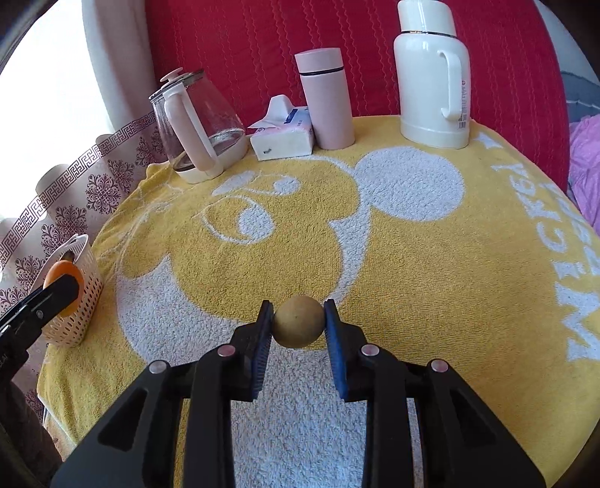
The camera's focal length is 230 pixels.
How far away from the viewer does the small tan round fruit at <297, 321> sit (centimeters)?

About 10.4cm.

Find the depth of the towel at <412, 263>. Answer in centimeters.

Estimated at 16.1cm.

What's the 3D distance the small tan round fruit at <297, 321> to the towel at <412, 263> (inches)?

It comes to 4.2in.

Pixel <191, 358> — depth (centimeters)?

Roughly 14.8cm.

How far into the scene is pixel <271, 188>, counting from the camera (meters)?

I'd estimate 0.266m.

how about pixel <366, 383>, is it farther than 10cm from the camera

nope

